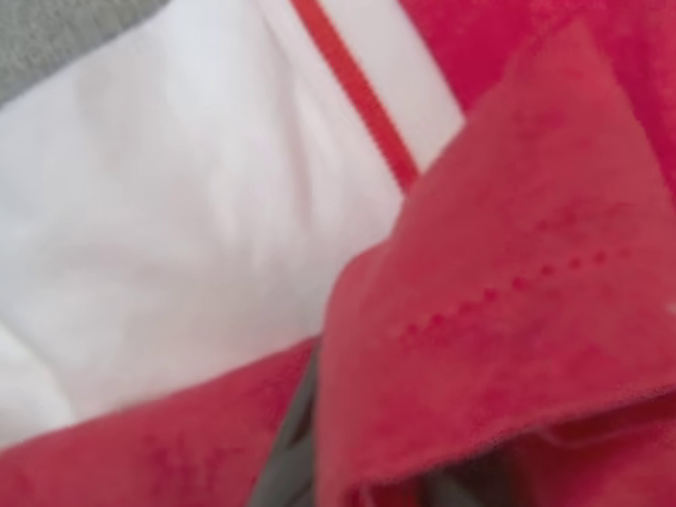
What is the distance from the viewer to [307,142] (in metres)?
0.107

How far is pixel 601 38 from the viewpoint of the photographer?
0.095 m

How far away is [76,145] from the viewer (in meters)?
0.107

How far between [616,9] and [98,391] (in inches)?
3.50

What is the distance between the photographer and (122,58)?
0.109 meters

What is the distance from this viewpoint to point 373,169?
0.105 meters

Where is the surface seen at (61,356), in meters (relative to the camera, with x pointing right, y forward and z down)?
(-0.040, 0.109, 0.015)

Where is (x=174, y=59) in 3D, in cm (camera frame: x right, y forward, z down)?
(-2.3, 10.7, -2.8)

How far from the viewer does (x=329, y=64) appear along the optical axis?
0.105 metres

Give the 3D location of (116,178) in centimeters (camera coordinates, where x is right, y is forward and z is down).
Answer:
(-3.1, 10.6, -1.1)

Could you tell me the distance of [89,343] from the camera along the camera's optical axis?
0.108 meters

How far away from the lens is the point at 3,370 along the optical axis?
112 millimetres

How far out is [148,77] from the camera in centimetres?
10.7
